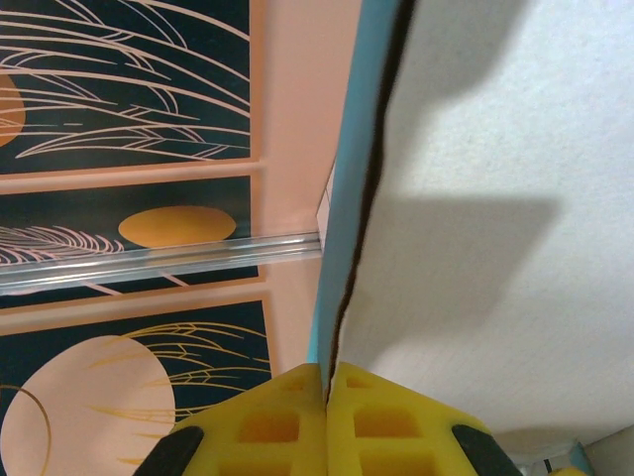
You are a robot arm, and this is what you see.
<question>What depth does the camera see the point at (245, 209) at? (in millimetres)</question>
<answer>612 mm</answer>
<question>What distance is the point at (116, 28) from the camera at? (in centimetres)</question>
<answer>29.4 cm</answer>
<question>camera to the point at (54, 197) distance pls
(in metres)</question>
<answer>0.485 m</answer>
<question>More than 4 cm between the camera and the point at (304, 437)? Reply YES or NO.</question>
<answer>YES</answer>
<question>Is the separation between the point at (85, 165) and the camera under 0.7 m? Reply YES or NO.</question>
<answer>YES</answer>
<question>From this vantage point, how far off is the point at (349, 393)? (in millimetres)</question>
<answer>75 mm</answer>
